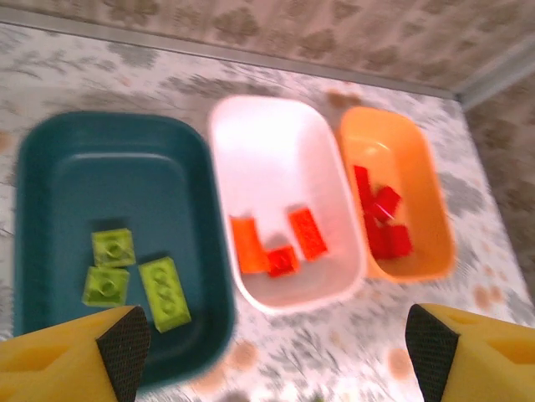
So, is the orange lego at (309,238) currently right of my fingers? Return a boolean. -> true
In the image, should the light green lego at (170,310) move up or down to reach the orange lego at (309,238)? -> up
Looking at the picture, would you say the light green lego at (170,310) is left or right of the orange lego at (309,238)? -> left
